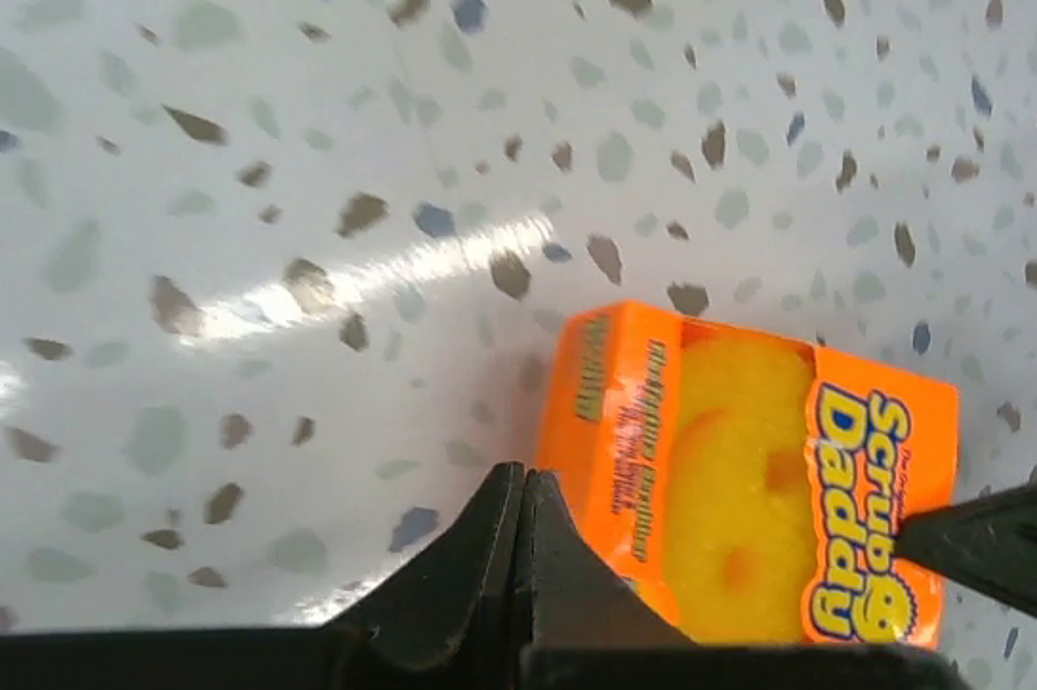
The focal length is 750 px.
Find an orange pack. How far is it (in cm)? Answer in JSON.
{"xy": [740, 467], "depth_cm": 21.7}
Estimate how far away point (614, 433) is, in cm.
20.3
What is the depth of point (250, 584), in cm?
23.2
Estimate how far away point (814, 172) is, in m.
0.337
